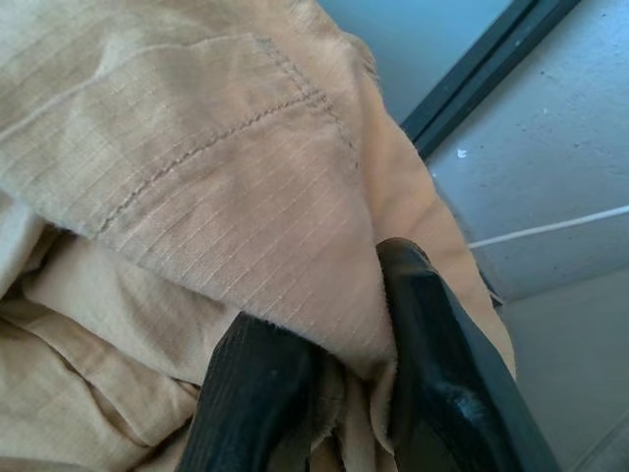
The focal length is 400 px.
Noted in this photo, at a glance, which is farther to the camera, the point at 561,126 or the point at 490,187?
the point at 490,187

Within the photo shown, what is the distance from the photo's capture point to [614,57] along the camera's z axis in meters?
0.531

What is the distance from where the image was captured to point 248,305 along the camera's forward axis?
5.9cm

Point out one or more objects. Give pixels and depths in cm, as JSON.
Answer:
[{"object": "tan garment", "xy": [225, 168], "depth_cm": 6.3}]

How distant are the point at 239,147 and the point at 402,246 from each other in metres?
0.039

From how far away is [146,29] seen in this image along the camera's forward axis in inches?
2.83

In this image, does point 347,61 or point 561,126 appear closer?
point 347,61

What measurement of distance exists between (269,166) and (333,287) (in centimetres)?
2.2

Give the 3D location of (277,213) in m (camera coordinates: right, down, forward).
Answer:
(-0.006, -0.003, 0.062)

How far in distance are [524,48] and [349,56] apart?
0.602 meters

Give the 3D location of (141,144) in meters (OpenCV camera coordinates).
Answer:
(-0.026, -0.013, 0.061)

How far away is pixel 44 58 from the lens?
2.54 inches

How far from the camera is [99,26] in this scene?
0.227 ft

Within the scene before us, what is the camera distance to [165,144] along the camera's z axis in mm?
61

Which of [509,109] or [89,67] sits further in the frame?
[509,109]

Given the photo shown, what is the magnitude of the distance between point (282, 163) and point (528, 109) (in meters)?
0.693

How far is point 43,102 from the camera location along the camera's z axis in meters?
0.062

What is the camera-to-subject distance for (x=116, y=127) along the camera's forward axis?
62 mm
